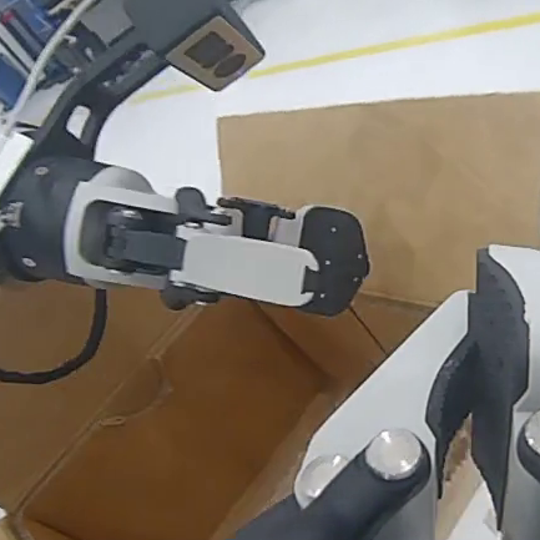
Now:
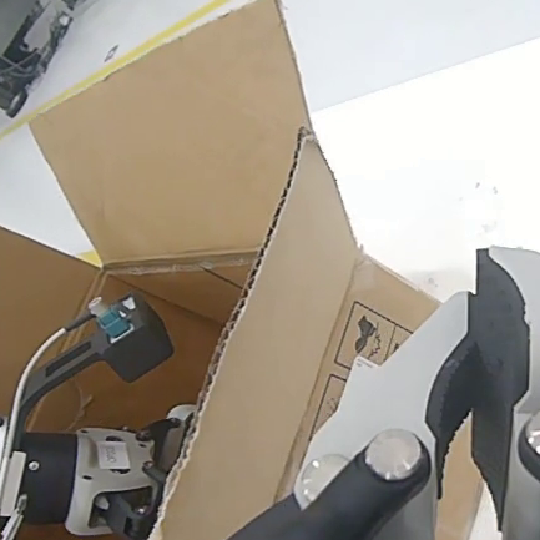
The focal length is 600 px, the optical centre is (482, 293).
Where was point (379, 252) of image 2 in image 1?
hidden
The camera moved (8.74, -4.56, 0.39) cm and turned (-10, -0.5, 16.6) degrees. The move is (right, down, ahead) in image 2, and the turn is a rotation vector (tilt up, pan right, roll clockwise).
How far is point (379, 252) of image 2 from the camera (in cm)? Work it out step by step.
In image 1: hidden, so can't triangulate
Estimated depth ≈ 55.6 cm
